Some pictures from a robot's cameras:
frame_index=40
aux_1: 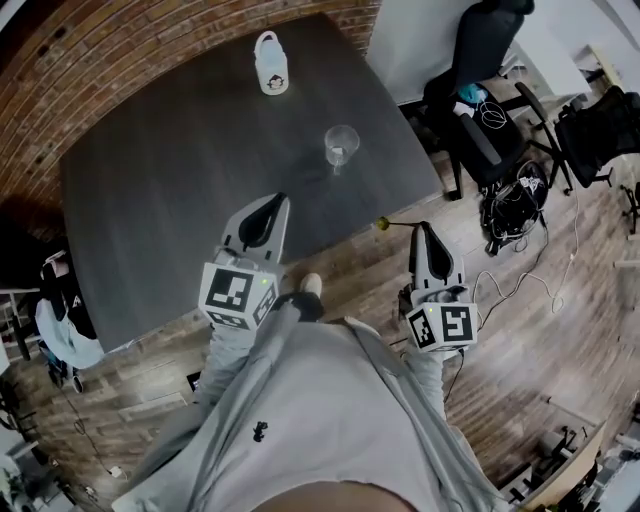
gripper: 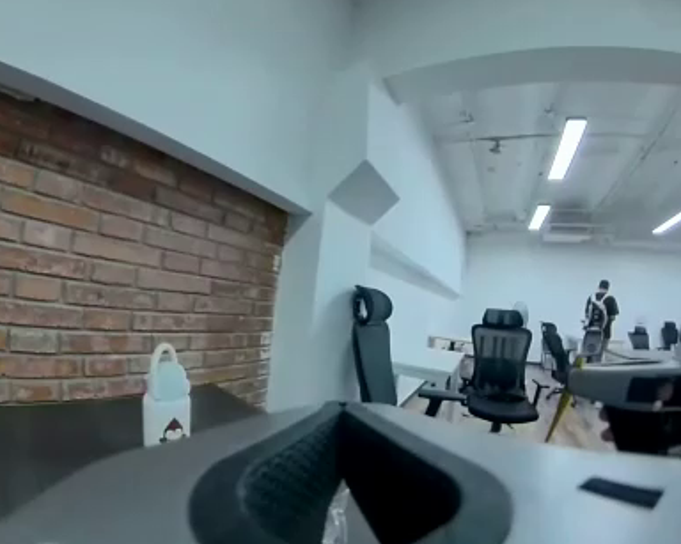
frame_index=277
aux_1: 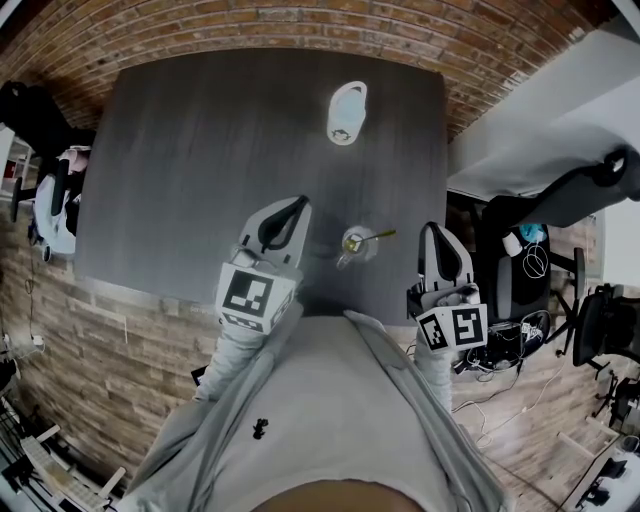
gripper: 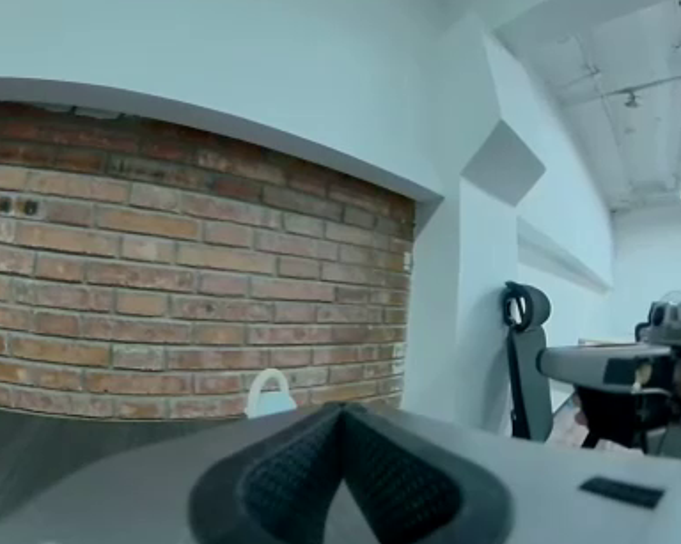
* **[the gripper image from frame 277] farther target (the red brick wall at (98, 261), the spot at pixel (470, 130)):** the spot at pixel (470, 130)
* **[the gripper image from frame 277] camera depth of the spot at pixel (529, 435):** 58cm
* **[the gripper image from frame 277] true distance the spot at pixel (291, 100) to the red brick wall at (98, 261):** 54cm
